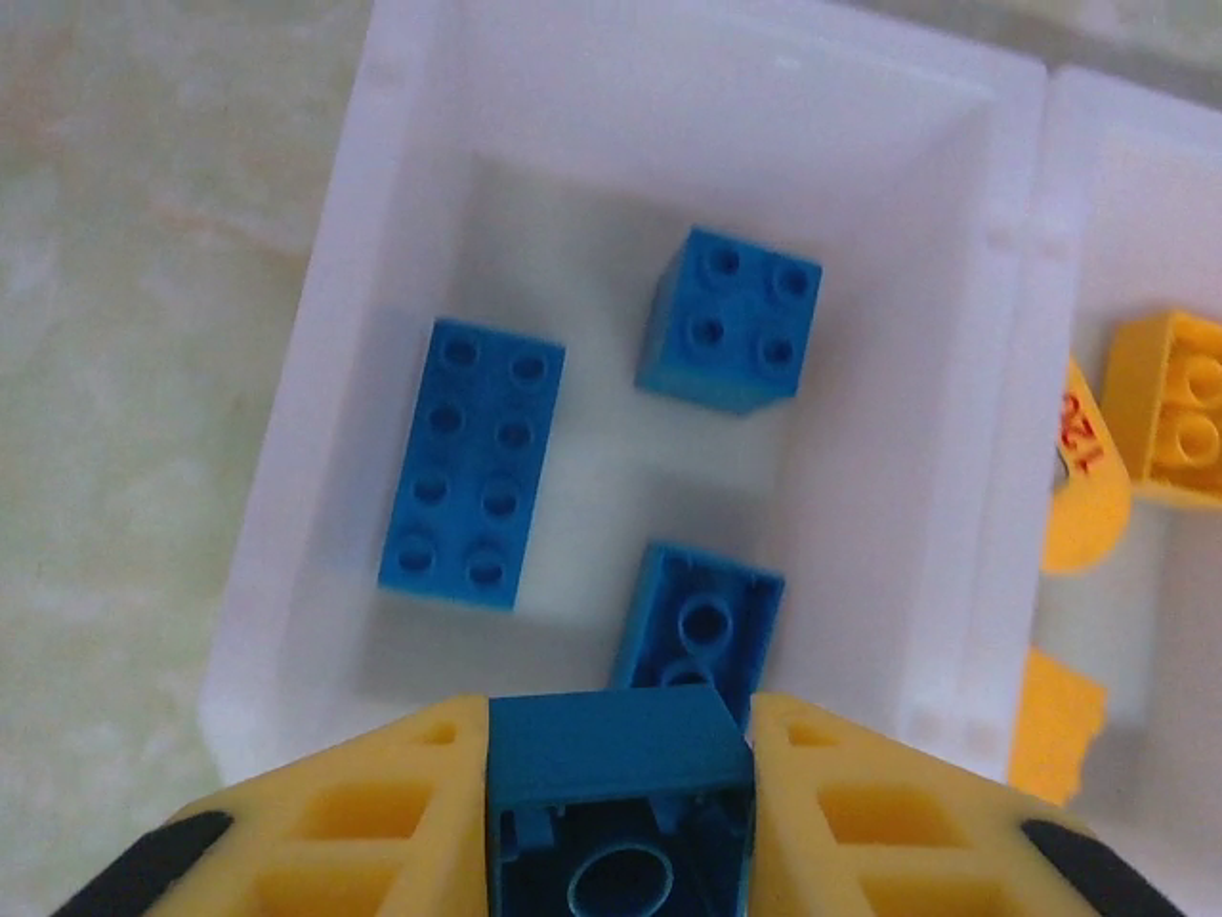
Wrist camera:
In the real world, how wide is the blue brick located at [489, 383]?
Options: 3.1 centimetres | 1.7 centimetres | 1.0 centimetres | 0.6 centimetres
3.1 centimetres
How far away from the viewer does the blue brick located at [489, 383] sit?
Options: 25.4 centimetres | 52.8 centimetres | 17.6 centimetres | 36.6 centimetres
17.6 centimetres
